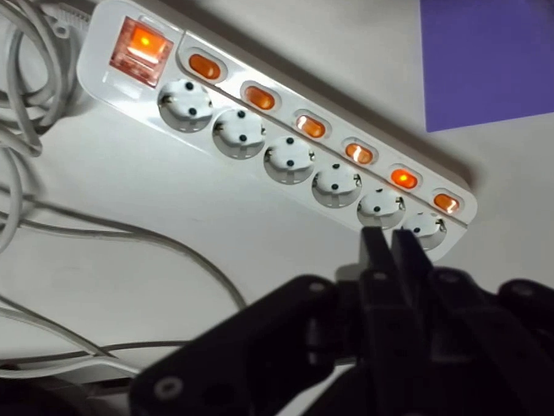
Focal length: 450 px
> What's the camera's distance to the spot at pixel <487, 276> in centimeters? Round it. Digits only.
43
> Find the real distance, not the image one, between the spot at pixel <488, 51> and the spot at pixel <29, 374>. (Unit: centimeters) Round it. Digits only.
55
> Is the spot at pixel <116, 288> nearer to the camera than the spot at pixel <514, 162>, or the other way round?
spot at pixel <514, 162>
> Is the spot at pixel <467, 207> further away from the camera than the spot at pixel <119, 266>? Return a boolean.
false
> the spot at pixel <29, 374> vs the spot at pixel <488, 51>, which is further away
spot at pixel <29, 374>
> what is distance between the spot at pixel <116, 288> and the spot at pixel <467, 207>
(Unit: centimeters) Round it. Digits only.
34
